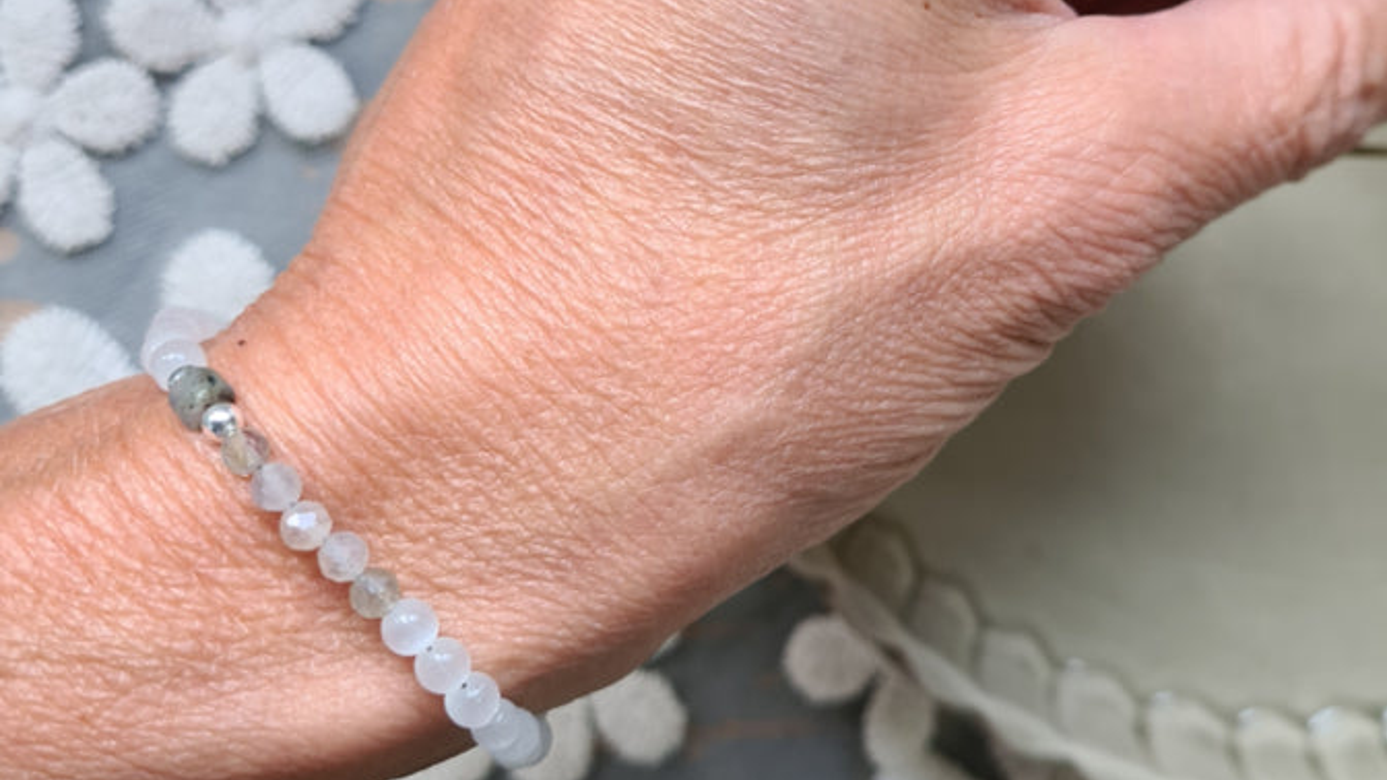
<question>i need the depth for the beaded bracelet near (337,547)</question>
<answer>Roughly 0.190m.</answer>
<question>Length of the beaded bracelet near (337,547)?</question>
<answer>Roughly 0.059m.</answer>
